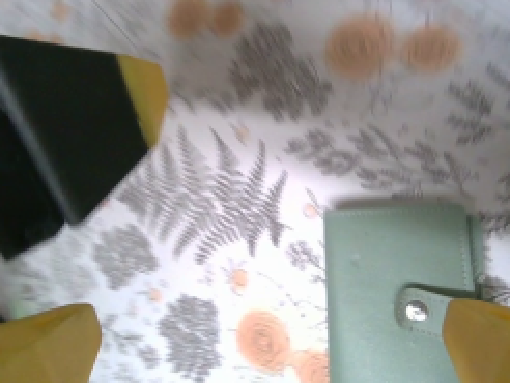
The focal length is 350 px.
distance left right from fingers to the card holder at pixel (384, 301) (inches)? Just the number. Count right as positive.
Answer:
+2.4
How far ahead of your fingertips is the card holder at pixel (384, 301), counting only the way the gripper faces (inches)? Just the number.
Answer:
2.8
